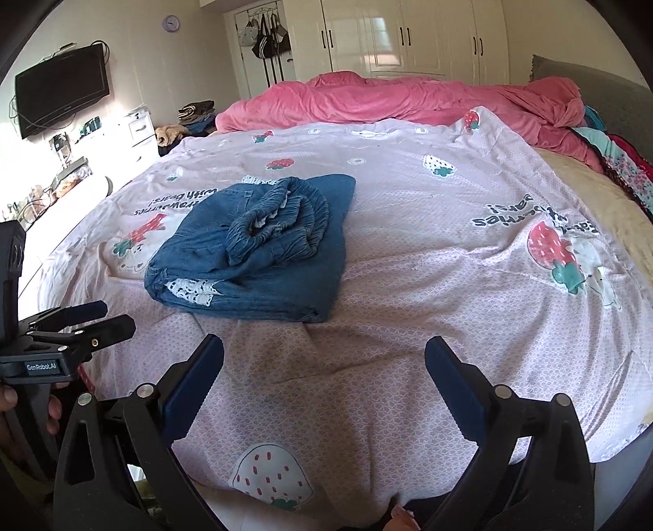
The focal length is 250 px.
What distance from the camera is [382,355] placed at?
15.3 centimetres

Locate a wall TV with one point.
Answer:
(61, 97)

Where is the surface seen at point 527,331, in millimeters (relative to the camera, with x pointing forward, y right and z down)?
(138, 152, 48)

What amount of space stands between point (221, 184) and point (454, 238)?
1.313 ft

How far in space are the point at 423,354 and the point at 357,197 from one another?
0.775 ft

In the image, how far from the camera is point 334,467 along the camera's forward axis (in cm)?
11.0

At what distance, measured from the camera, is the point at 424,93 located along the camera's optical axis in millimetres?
650

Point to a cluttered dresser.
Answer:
[73,163]

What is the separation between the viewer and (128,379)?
0.520 ft

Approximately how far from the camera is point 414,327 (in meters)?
0.163

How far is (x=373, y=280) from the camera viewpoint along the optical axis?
8.09 inches

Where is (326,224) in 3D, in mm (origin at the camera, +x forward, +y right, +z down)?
(244, 2, -43)

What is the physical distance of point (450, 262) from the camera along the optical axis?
0.210 metres

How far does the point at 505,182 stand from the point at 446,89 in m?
0.642

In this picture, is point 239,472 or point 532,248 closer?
point 239,472

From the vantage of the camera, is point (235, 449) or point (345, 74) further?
point (345, 74)

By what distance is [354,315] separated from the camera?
0.180 metres

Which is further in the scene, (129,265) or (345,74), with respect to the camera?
(345,74)

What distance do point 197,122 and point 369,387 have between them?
2.543 metres
